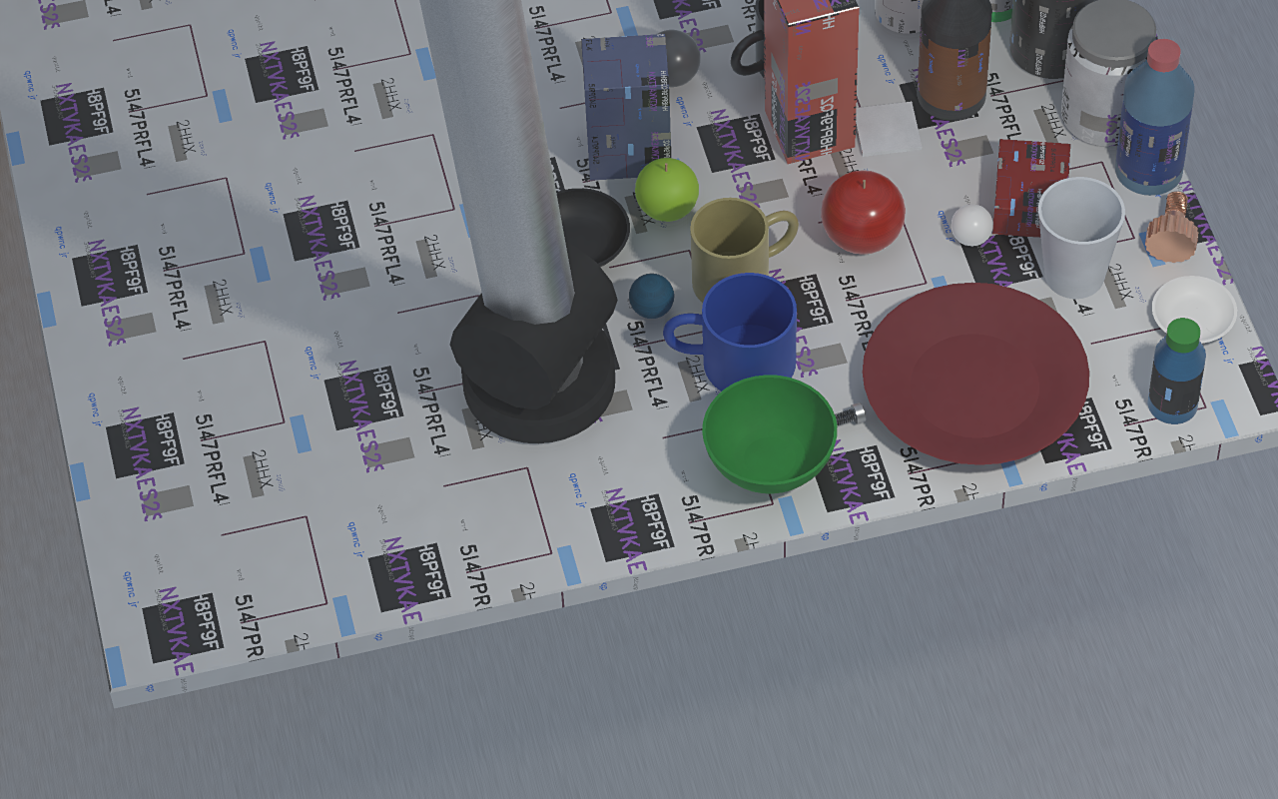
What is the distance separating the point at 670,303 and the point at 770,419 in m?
0.156

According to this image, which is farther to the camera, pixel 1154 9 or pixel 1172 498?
pixel 1154 9

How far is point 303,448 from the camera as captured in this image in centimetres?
337.4

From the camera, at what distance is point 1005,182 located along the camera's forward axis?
11.427 feet

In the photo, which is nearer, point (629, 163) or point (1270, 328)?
point (629, 163)

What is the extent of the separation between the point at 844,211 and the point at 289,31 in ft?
2.053

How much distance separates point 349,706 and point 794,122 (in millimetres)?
867

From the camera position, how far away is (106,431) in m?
3.392

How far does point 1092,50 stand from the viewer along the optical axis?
345.9 cm

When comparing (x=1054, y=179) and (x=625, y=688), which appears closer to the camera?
(x=1054, y=179)

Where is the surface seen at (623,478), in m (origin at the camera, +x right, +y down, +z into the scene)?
(-0.014, 0.073, 3.343)

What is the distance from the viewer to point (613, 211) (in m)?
3.506

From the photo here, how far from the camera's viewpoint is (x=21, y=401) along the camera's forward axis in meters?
4.190

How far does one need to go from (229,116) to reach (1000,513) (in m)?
1.008

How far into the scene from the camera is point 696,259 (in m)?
3.416

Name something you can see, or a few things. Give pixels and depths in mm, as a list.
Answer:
- box (1025, 183): 3481 mm
- cup (1078, 234): 3460 mm

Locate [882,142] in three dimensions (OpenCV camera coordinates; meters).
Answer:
(0.237, -0.251, 3.563)

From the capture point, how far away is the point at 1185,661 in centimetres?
394.0
